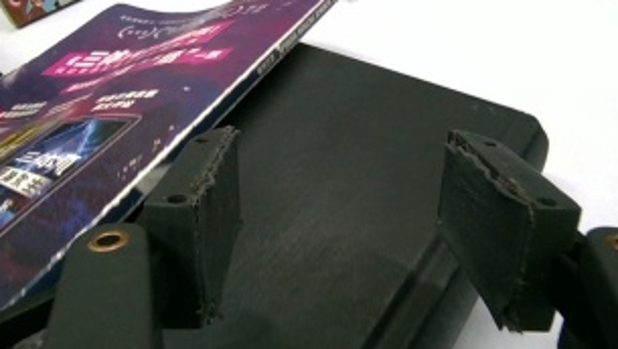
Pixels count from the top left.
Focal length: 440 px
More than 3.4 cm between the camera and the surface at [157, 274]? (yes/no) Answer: yes
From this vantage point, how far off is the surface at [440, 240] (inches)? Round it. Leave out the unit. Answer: 5
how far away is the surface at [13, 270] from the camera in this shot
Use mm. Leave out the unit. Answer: 95
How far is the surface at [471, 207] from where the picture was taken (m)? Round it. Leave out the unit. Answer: 0.09
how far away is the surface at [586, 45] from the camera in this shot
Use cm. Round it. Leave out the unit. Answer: 24
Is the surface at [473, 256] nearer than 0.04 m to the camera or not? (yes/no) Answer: no
